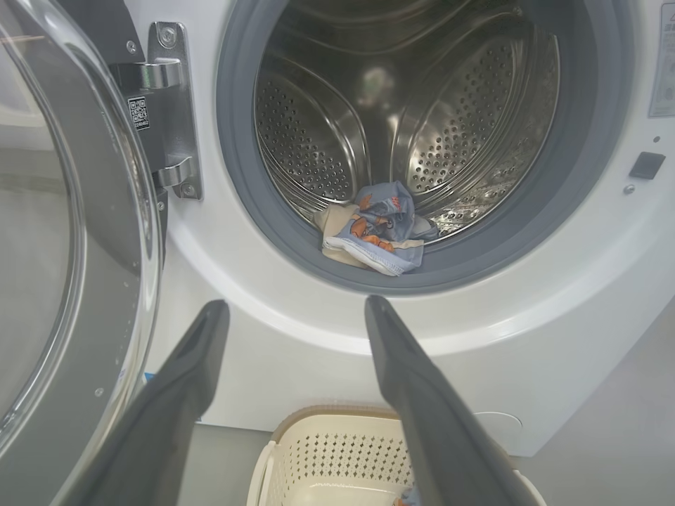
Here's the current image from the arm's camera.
I'm trying to figure out if pixel (670, 439) or pixel (550, 204) is closer to the camera. Which? Pixel (550, 204)
I'm trying to figure out if pixel (463, 74) or pixel (382, 280) is closer to the camera. Which? Pixel (382, 280)
I'm trying to figure out if pixel (452, 412) or pixel (191, 131) is closer to the camera. Which? Pixel (452, 412)
How far into the scene is pixel (546, 409), counting from the camera? Give it in inches. 19.4 inches
Kindly provide the distance between pixel (463, 74) and pixel (191, 131). Give it in inches. 20.0 inches
